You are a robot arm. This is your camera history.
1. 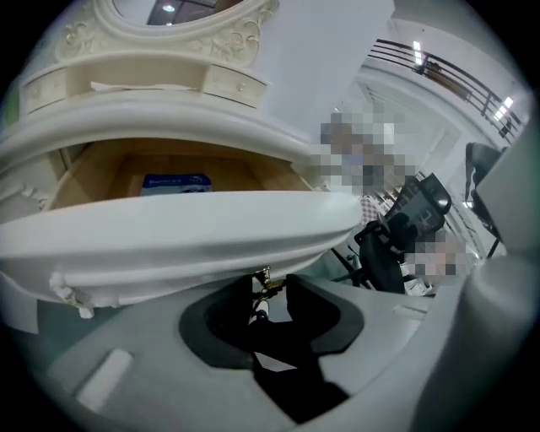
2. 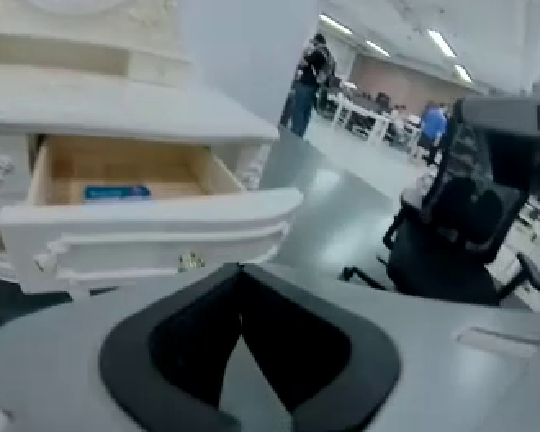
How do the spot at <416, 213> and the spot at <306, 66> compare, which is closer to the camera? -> The spot at <416, 213> is nearer.
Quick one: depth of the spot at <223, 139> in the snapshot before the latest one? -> 110 mm from the camera.
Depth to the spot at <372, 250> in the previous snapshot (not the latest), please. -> Approximately 686 mm.
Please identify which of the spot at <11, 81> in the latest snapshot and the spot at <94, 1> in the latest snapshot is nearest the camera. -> The spot at <11, 81> in the latest snapshot is the nearer one.
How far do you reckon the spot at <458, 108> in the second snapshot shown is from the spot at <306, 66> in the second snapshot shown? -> Roughly 4221 mm.
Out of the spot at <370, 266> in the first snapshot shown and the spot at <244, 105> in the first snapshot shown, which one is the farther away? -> My answer is the spot at <370, 266> in the first snapshot shown.
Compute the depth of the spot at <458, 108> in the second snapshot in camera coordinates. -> 165 mm, roughly.
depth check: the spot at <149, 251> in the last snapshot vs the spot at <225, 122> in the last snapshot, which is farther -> The spot at <225, 122> in the last snapshot is deeper.
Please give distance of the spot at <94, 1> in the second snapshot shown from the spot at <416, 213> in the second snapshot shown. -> 1259 mm
